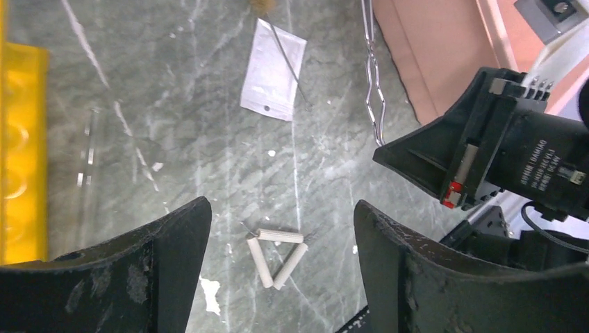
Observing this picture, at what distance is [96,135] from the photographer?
0.800 feet

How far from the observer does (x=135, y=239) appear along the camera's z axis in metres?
0.090

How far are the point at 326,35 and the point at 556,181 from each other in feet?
0.895

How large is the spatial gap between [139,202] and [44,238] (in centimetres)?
6.8

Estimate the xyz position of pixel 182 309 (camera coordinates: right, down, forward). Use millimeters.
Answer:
(-42, 53, 112)

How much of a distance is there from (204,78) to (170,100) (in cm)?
3.9

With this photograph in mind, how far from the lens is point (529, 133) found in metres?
0.189

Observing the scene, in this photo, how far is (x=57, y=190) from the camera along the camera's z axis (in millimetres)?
230

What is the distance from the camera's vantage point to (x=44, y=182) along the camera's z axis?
22.3cm

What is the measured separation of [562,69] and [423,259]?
0.213 m

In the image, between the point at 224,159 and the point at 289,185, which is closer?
the point at 224,159

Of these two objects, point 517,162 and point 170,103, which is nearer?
point 517,162

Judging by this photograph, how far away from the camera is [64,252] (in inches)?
9.10

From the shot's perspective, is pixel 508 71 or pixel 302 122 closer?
pixel 508 71

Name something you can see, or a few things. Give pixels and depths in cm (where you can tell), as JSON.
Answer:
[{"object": "yellow holed rack", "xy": [21, 153], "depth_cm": 20.9}, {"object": "clear bag", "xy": [273, 70]}, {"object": "white triangle", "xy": [276, 253], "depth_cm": 31.8}]

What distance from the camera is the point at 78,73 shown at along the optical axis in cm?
23.9

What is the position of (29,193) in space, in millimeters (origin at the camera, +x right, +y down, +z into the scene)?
(-188, 18, 210)

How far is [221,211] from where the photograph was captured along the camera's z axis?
11.47 inches
